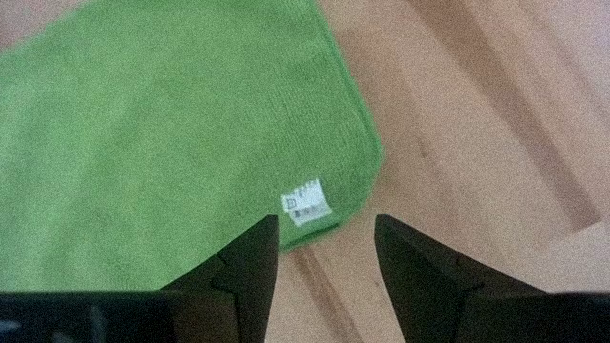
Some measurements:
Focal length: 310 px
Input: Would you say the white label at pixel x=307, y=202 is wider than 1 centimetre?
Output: yes
